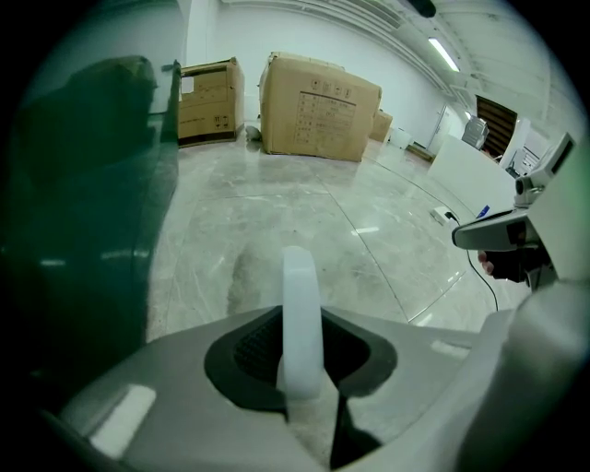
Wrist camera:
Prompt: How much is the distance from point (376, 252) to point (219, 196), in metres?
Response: It's about 0.42 m.

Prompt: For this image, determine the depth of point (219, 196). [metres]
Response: Roughly 0.35 m from the viewpoint.

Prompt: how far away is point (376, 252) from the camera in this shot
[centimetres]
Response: 29 cm, roughly.

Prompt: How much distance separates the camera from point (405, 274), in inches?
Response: The camera is 10 in from point (405, 274).

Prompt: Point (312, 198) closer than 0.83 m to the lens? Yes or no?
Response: Yes

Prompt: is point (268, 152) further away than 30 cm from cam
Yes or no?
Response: Yes

